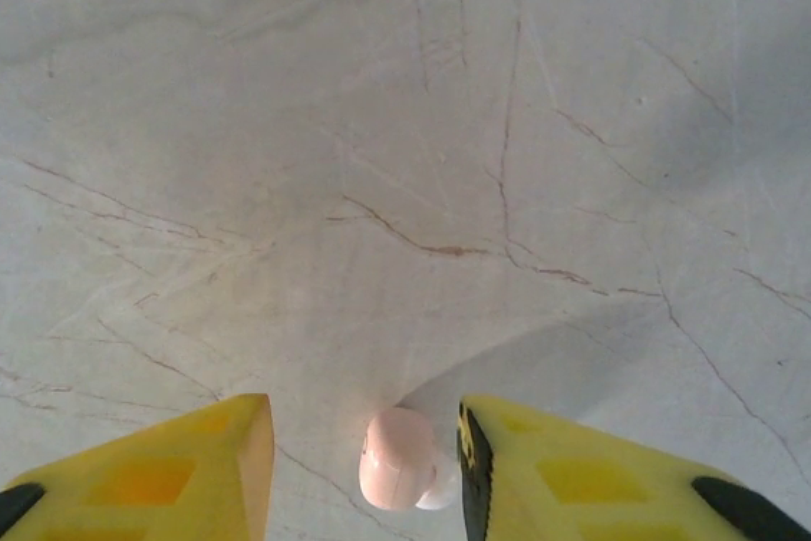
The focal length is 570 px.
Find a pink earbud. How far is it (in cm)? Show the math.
Location: (406, 474)
Edges: (409, 411), (409, 507)
Size in pixels = 507 - 411 = 96 px
Real size ~ 1.9 cm
Depth = focal length * real size / size in pixels = 570 * 1.9 / 96 = 11.3 cm
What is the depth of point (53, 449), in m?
0.118
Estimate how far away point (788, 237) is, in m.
0.110
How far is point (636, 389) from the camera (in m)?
0.124
